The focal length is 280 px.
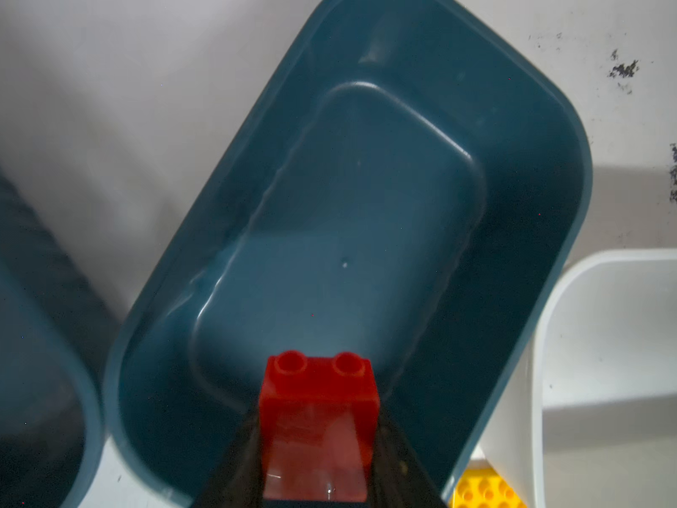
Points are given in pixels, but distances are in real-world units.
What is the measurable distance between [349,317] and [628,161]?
0.257 m

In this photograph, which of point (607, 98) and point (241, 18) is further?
point (607, 98)

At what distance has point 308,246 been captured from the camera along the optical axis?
186mm

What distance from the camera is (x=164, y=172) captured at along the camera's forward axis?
0.550ft

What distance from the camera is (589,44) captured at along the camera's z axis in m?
0.239

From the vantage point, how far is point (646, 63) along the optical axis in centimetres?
25.2

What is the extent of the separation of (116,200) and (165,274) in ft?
0.298

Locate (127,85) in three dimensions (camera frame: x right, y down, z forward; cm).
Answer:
(-12.9, -9.7, 16.3)

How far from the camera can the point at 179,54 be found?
0.169 m

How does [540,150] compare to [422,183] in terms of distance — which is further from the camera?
[422,183]

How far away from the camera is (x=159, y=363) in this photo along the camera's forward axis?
135mm

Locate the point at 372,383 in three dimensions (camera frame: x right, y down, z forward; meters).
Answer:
(0.009, 0.033, 0.079)

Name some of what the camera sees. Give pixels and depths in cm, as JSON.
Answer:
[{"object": "red brick", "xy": [319, 422], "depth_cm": 7.5}, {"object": "empty teal tub", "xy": [570, 184], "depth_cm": 16.2}]

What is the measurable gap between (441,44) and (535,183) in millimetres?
93

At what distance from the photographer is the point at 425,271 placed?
0.205 meters

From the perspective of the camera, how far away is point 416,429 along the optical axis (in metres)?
0.168

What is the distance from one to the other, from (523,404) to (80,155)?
282 millimetres

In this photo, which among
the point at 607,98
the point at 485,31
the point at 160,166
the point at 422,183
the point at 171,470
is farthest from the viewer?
the point at 607,98
